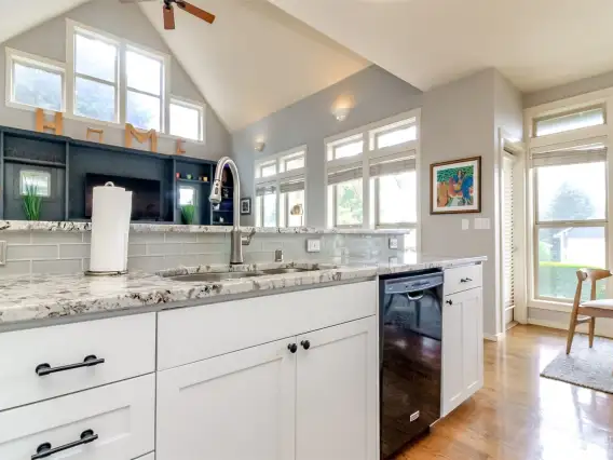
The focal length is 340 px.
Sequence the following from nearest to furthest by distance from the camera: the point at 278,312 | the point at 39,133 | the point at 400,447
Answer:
1. the point at 278,312
2. the point at 400,447
3. the point at 39,133

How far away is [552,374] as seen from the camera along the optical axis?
8.47 ft

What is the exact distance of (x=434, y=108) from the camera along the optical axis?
4.07 metres

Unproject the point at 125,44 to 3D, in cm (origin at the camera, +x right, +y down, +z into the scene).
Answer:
(-343, -351, 651)

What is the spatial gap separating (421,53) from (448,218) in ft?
5.88

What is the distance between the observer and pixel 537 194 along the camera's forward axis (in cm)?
417

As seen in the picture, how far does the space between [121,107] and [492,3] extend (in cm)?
617

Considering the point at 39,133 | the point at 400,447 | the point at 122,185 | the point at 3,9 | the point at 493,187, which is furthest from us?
the point at 122,185

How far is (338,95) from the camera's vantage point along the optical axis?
5.23m

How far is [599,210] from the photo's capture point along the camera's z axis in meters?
3.74

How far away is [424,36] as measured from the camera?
3.25 m

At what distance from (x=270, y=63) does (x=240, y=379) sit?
5599mm

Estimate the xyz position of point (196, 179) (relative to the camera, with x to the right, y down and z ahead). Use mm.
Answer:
(-2276, -1043, 7132)

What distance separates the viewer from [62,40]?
5.77m

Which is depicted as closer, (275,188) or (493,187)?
(493,187)

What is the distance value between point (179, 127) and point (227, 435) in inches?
283

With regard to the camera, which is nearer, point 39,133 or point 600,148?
point 600,148

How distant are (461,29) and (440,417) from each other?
3152mm

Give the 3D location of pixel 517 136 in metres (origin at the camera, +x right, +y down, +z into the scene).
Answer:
(2.46, -1.09, 4.00)

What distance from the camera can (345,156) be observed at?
528 cm

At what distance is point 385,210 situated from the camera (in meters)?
4.81

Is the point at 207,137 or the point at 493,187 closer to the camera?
the point at 493,187

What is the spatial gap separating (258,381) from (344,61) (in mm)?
4918
